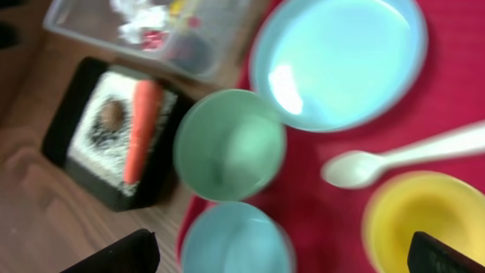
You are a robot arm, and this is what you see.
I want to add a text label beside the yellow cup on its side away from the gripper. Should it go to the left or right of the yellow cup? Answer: right
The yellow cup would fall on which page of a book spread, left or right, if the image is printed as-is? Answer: right
